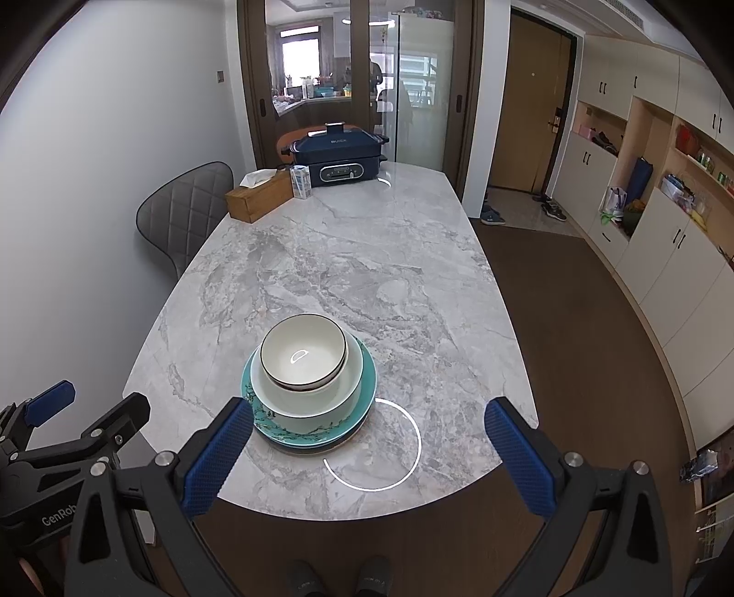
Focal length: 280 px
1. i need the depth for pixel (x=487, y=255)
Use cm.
Somewhere near 189.8 cm.
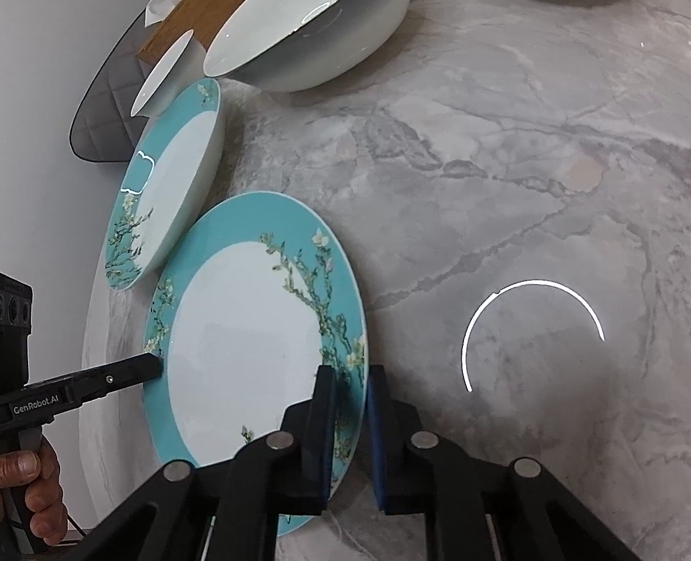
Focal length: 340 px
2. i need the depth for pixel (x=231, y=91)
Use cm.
Somewhere near 26.6 cm.
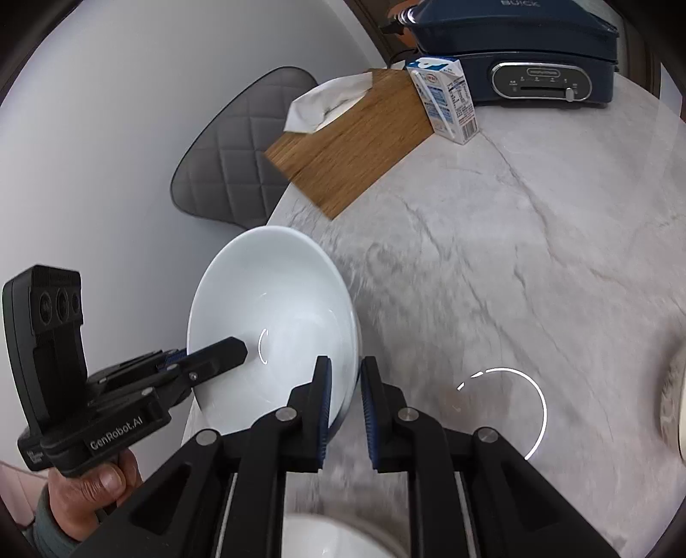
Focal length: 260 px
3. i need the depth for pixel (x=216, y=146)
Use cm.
Somewhere near 50.4 cm.
